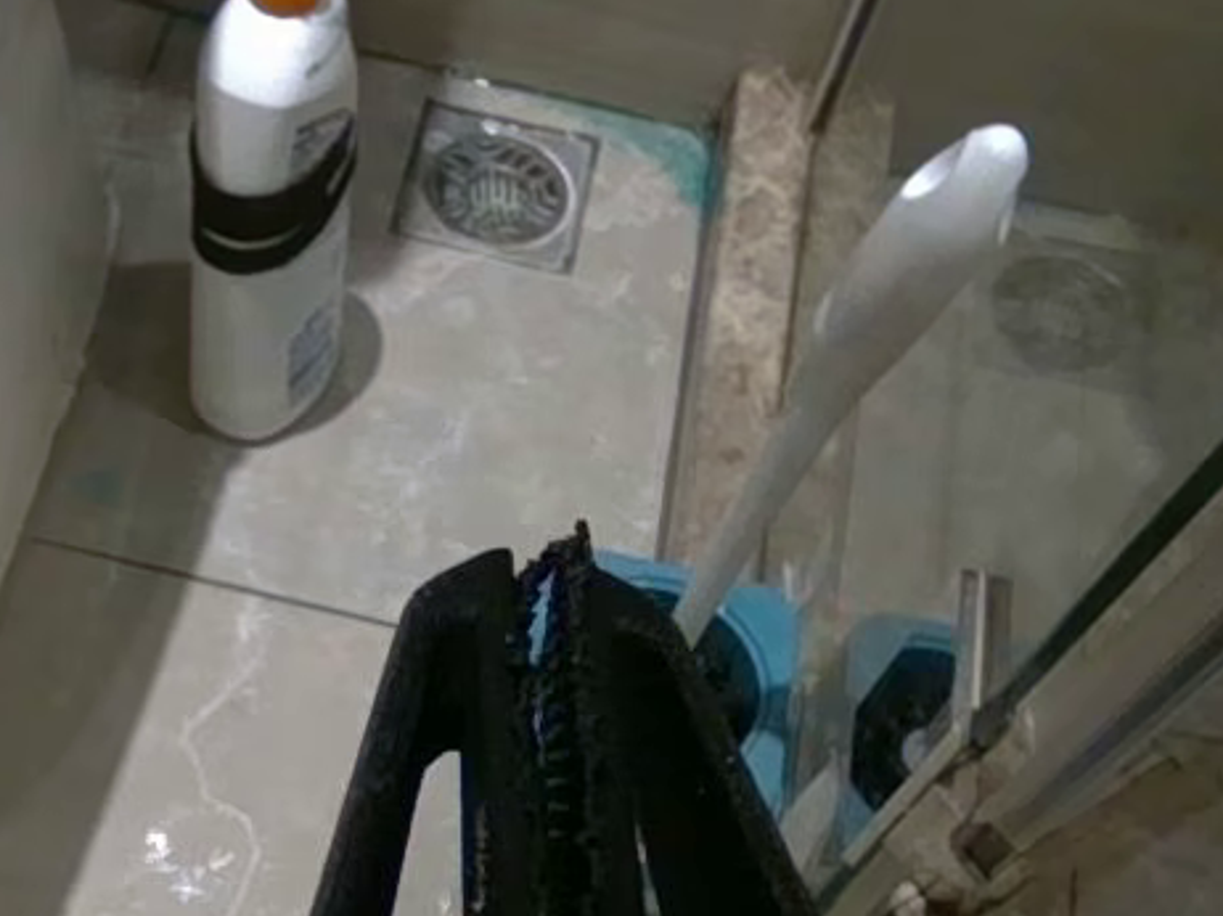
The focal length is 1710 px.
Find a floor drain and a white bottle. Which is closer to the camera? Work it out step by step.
Floor drain: pixel (504, 173), depth ≈ 96.2 cm
White bottle: pixel (281, 54), depth ≈ 66.2 cm
Depths: 66.2 < 96.2
Closer to the camera: white bottle
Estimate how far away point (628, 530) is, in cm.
86.7
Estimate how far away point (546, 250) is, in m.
0.941
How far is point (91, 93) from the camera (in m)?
0.959
